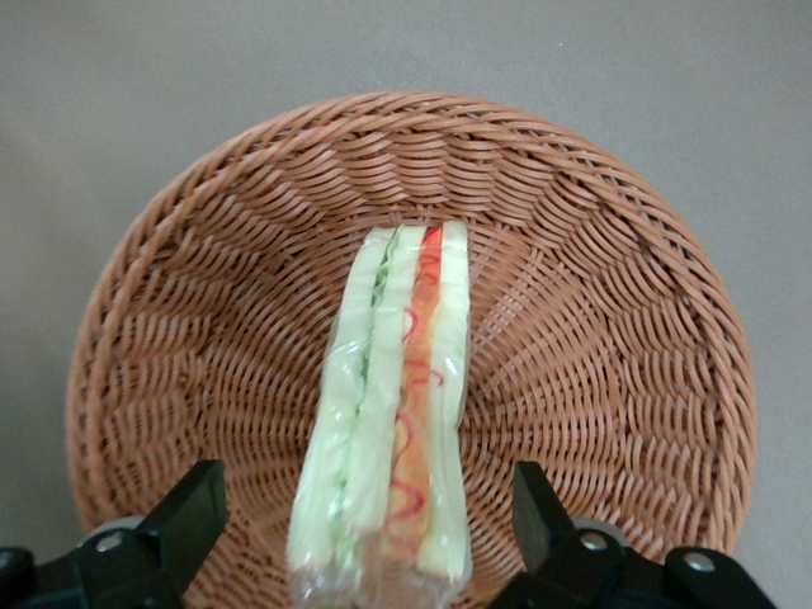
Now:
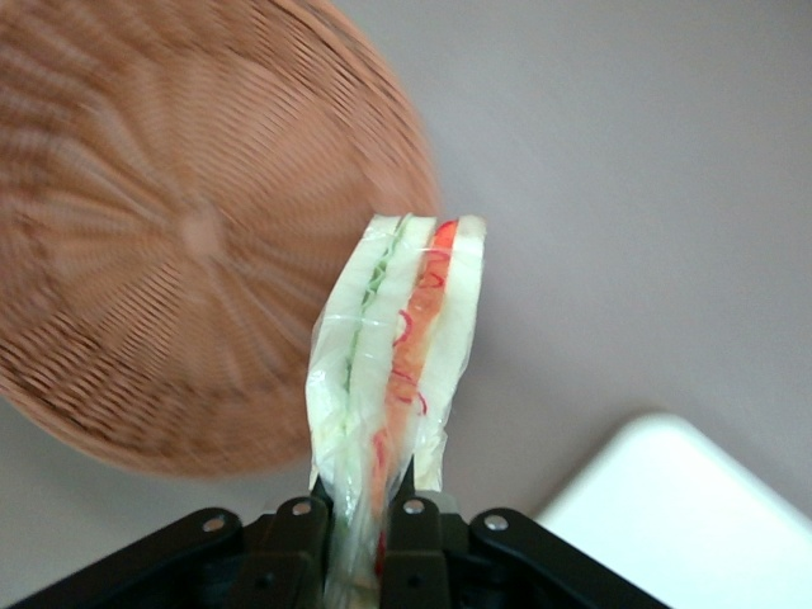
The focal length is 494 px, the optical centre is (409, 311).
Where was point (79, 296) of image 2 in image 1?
[233, 475]
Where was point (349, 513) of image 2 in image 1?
moved
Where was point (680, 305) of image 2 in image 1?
out of view
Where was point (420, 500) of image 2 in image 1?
on the gripper
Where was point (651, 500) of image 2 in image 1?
out of view
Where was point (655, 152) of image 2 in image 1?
out of view
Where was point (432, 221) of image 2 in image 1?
moved
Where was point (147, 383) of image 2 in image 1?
hidden
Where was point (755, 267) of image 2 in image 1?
out of view
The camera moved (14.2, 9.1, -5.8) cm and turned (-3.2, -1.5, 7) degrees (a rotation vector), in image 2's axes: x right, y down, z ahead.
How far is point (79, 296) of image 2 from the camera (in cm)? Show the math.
Match in image 1: (233, 475)
Lens distortion: small
Without the rotation = (233, 475) rotated by (3.2, 1.5, -7) degrees = (269, 463)
Parallax in x = 269 - 79 = 190 px
Pixels from centre = 269 - 409 = -140 px
Depth = (focal length · move right - pixels from centre · move ahead) / parallax = (494 · 14.2 - (-140) · (-5.8)) / 190 = (7014.8 - 812) / 190 = 6202.8 / 190 = 32.6 cm
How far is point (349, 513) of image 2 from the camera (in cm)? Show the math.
Match in image 1: it moved, so can't triangulate
Depth ≈ 12.4 cm
